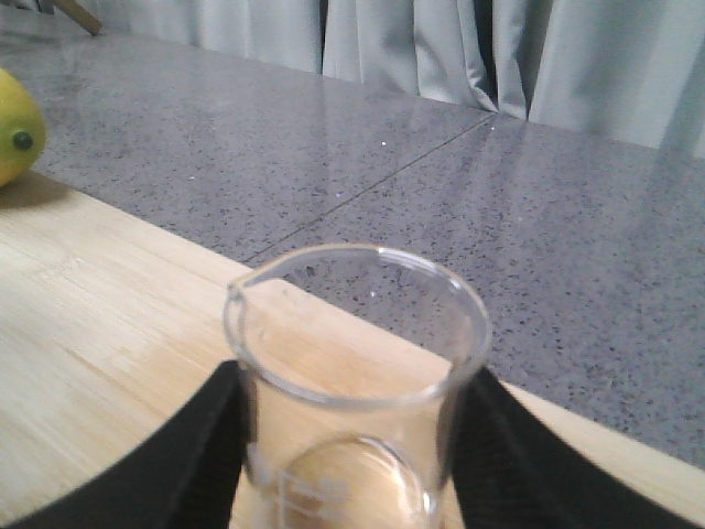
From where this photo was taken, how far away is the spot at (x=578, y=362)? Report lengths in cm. 20.8 cm.
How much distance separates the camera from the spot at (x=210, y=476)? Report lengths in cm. 8.5 cm.
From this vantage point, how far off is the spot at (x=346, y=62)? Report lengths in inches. 22.0 in.
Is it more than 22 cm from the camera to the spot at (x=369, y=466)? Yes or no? No.
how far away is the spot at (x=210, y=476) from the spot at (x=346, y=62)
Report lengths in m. 0.526 m.
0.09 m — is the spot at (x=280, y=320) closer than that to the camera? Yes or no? No.
